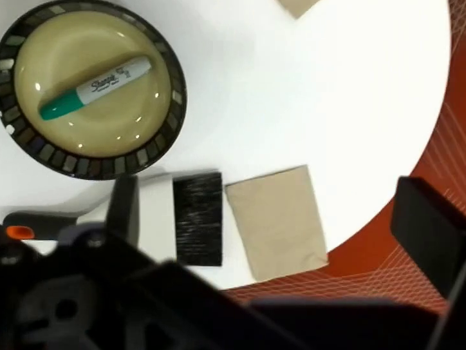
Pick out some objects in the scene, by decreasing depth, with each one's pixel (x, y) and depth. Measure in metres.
1. brown paper napkin: [280, 231], 0.644 m
2. black bristle brush: [198, 198], 0.610 m
3. teal Sharpie marker: [73, 100], 0.520 m

